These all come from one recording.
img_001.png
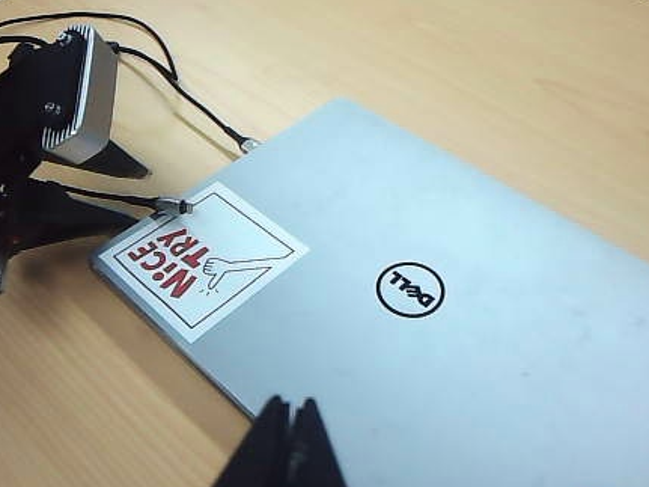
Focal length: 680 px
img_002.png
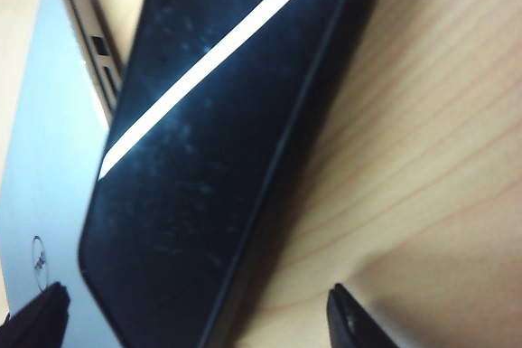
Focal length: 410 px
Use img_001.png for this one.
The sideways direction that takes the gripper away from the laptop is left.
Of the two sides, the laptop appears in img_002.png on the left.
